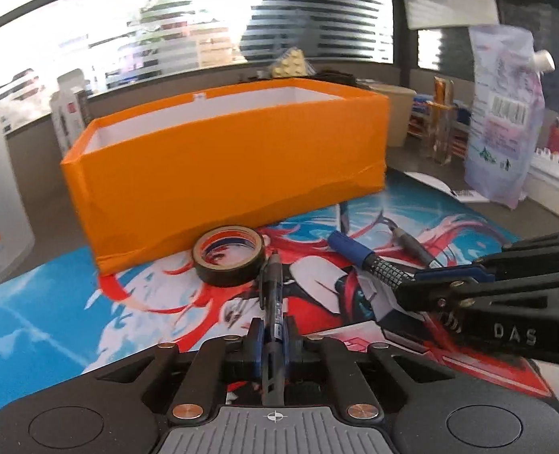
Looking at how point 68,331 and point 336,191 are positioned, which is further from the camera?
point 336,191

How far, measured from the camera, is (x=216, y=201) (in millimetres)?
235

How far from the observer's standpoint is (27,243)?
0.265 m

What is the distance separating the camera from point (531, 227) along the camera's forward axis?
254 millimetres

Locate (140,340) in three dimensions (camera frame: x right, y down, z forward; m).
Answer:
(-0.091, 0.073, 0.169)

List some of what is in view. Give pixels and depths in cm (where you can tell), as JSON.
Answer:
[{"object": "marker", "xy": [363, 257], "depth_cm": 21.1}, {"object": "dark pen", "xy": [274, 295], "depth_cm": 13.6}, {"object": "black tape roll", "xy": [228, 256]}, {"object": "purple pouch", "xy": [503, 119], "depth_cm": 25.4}]

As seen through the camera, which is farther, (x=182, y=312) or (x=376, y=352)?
(x=182, y=312)

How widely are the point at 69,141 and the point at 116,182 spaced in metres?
0.299

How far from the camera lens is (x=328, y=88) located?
34.8 cm

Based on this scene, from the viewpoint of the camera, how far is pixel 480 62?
26.4 centimetres

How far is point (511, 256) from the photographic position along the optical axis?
13.5 cm

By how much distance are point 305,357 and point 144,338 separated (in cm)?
12.9

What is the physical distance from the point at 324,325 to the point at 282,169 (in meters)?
0.131

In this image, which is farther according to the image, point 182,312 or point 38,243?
point 38,243

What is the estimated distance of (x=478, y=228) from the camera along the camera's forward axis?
25.2cm

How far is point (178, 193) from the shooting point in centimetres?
21.6

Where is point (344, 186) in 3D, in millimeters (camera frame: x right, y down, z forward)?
(64, -40, 287)

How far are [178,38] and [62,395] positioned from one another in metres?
0.530
